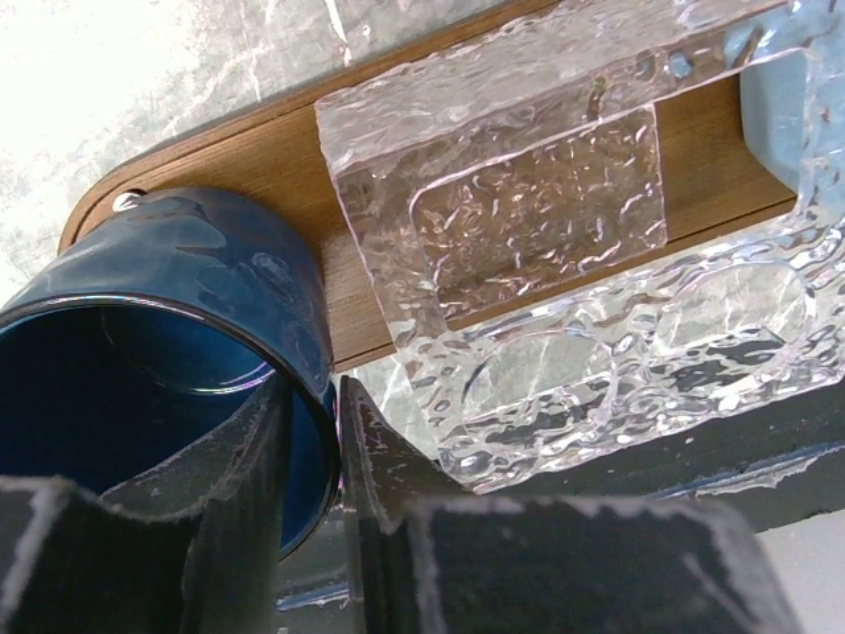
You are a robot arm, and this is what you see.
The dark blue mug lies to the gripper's left.
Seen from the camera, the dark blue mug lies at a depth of four inches.
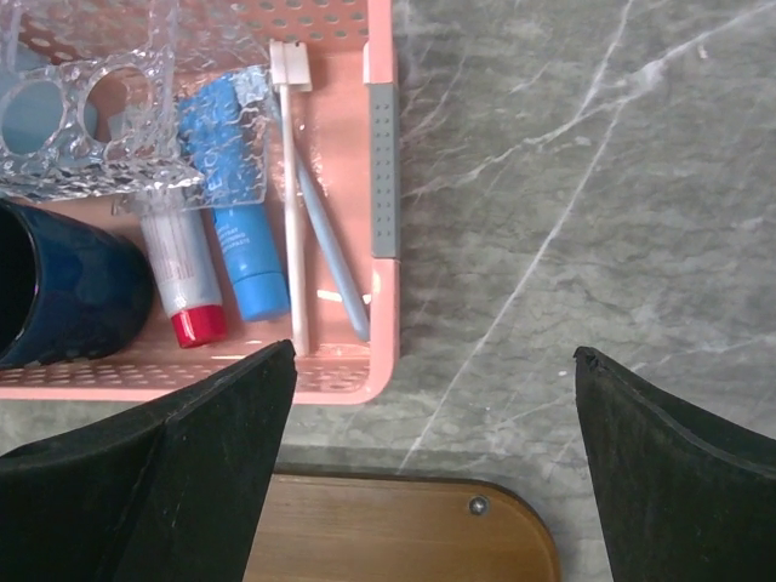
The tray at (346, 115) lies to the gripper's left.
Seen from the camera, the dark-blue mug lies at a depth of ten inches.
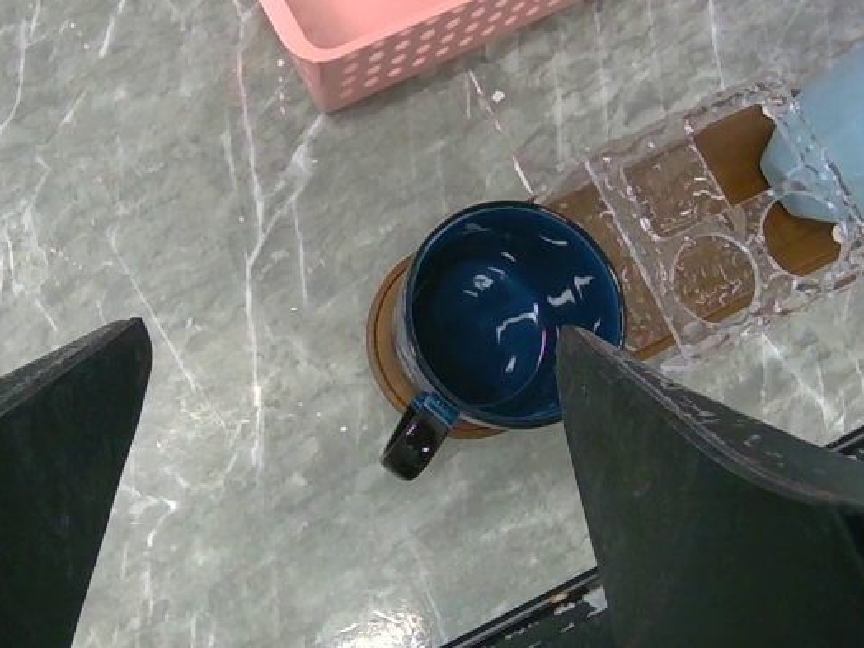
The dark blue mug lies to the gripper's right.
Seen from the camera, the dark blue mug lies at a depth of fourteen inches.
